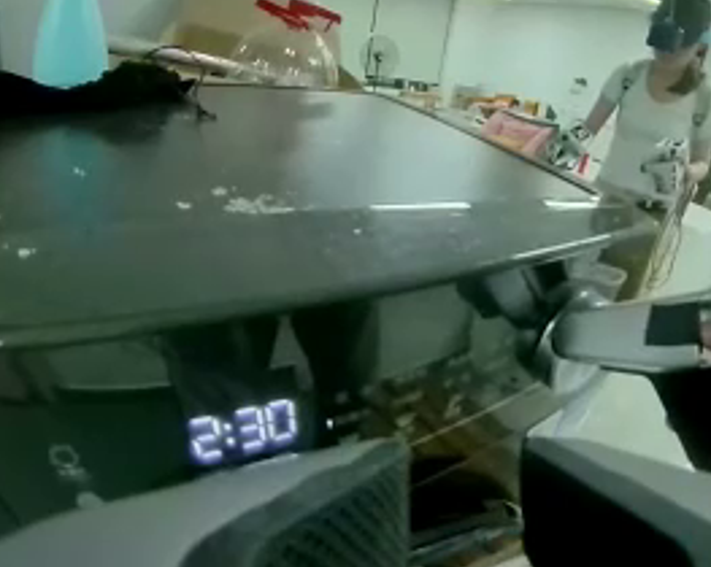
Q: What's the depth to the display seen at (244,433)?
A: 0.153 metres
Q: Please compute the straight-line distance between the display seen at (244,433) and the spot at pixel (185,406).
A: 0.026 metres
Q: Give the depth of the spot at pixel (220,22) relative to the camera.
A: 1.143 metres
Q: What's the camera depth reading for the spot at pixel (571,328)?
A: 0.181 metres
